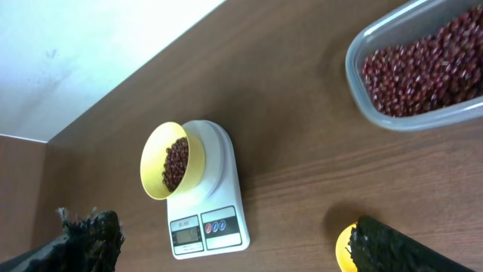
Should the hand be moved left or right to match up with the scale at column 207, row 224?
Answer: Left.
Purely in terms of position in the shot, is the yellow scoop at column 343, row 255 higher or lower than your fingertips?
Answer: Lower.
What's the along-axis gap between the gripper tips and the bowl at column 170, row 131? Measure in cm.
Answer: 30.0 cm.
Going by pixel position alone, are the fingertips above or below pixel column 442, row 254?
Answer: Above.
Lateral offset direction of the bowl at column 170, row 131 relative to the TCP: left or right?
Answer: Left.
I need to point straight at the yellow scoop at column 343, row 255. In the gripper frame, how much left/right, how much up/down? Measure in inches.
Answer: 4.4 in to the right and 6.2 in down.
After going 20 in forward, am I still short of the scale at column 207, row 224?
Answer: No.
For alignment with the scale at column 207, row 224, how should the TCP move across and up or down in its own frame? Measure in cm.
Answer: 5.1 cm to the left and 21.0 cm down.
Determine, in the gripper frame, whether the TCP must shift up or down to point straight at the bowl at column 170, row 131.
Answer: Down.
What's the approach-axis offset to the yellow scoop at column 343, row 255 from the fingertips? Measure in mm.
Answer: 115 mm.
